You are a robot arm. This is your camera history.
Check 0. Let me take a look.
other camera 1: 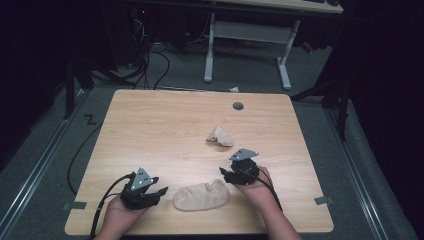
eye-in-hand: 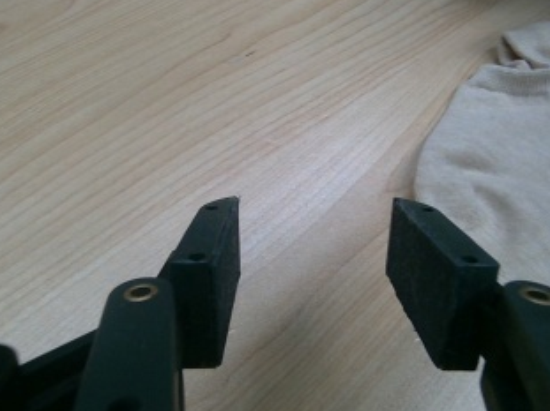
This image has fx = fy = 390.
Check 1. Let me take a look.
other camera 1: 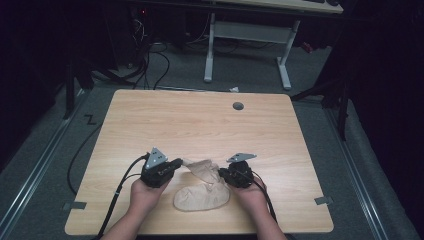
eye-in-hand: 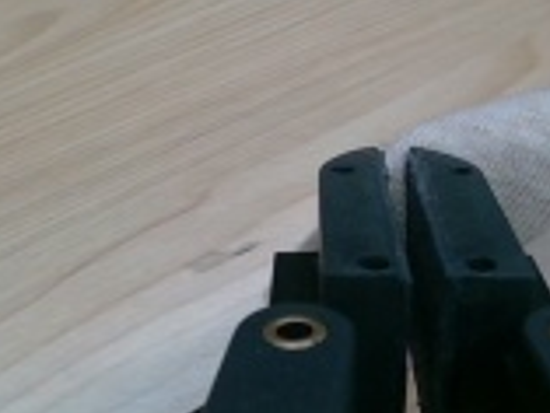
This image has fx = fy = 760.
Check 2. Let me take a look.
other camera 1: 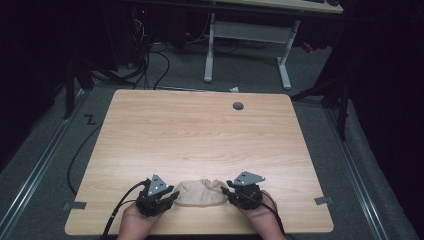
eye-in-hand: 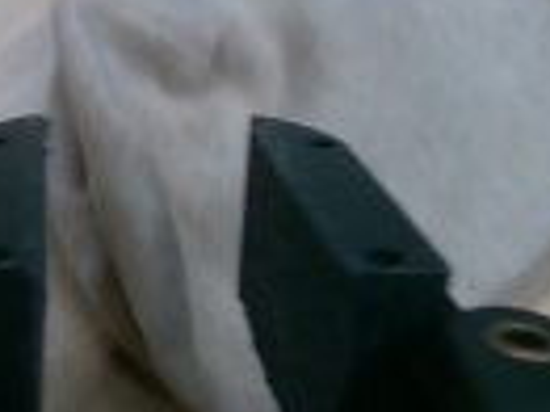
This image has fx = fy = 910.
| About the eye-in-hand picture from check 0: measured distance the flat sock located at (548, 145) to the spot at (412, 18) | 11 cm. |
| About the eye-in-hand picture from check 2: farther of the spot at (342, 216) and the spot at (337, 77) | The spot at (337, 77). |
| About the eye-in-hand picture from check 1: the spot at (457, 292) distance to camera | 8 cm. |
